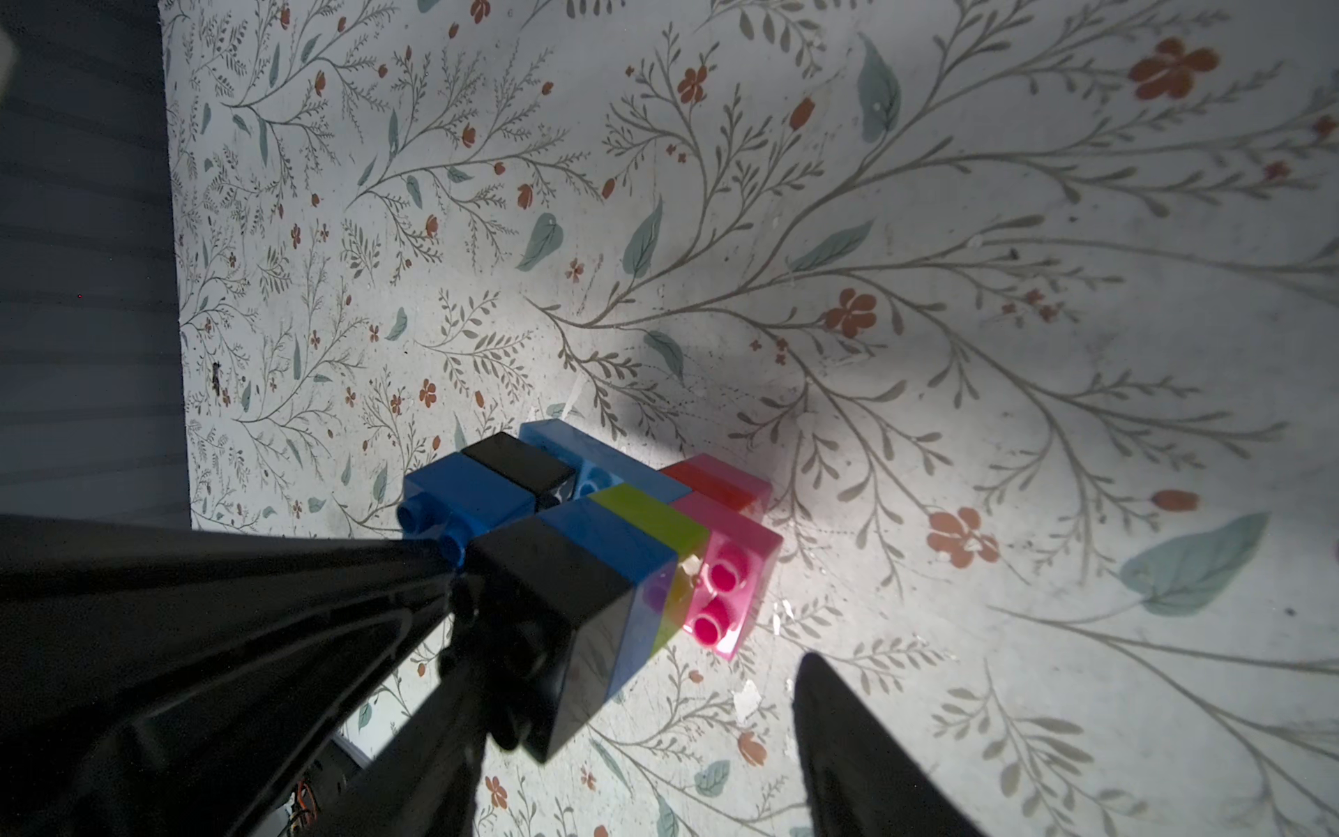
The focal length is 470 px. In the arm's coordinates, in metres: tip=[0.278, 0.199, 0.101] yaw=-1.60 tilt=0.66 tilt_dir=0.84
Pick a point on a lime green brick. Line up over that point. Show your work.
Lime green brick: at (667, 524)
Where the gripper would land: (725, 600)
Error right in the image ≈ -0.013 m
Error up in the image ≈ 0.021 m
Image right, in the arm's axes = (cos(yaw), sin(yaw)) = (cos(-1.60), sin(-1.60)) = (-0.029, -1.000)
Image up, in the arm's axes = (-sin(yaw), cos(yaw)) = (1.000, -0.029)
Move = error right × image right + error up × image up = -0.013 × (-0.029, -1.000) + 0.021 × (1.000, -0.029) = (0.021, 0.012) m
New position = tip + move = (0.278, 0.199) + (0.021, 0.012) = (0.299, 0.211) m
Distance to move = √(0.021² + 0.012²) = 0.024 m
Lined up before the move (within 0.02 m)? 0.024 ≥ 0.02, so no
